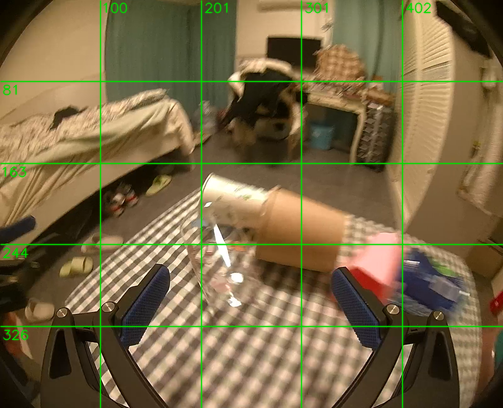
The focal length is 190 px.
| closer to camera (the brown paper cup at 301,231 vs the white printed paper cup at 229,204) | the brown paper cup |
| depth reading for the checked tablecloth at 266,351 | 146 mm |
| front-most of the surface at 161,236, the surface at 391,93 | the surface at 161,236 |
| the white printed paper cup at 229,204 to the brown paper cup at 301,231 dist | 105 mm |
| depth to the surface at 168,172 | 1555 mm |
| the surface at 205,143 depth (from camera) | 2238 mm |
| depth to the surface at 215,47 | 2310 mm |
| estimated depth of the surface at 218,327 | 165 mm |
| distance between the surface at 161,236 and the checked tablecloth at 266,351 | 209 mm |
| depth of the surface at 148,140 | 1113 mm |
